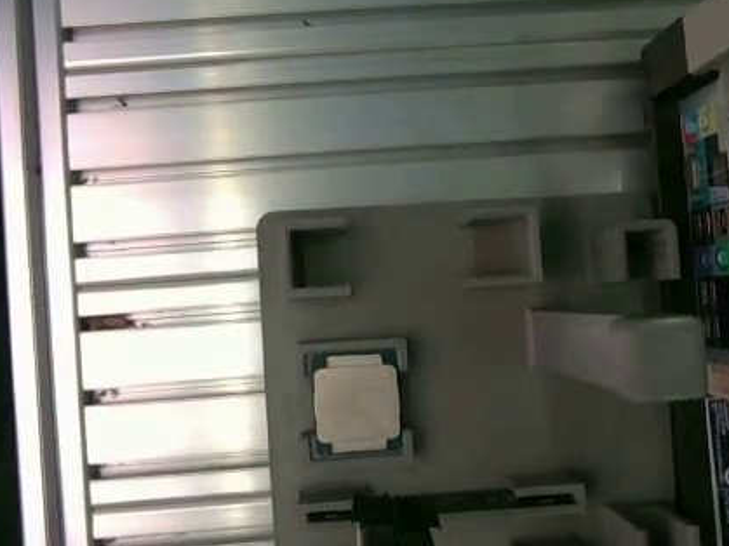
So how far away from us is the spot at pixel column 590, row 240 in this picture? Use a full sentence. The spot at pixel column 590, row 240 has a depth from the camera of 374 millimeters.
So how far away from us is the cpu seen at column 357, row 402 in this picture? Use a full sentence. The cpu seen at column 357, row 402 has a depth from the camera of 351 millimeters.
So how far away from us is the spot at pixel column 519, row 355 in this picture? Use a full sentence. The spot at pixel column 519, row 355 has a depth from the camera of 371 millimeters.
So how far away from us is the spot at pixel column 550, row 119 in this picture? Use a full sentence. The spot at pixel column 550, row 119 has a depth from the camera of 381 millimeters.
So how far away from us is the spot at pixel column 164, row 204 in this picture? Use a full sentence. The spot at pixel column 164, row 204 has a depth from the camera of 368 millimeters.
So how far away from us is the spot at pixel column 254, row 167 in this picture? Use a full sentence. The spot at pixel column 254, row 167 has a depth from the camera of 373 millimeters.
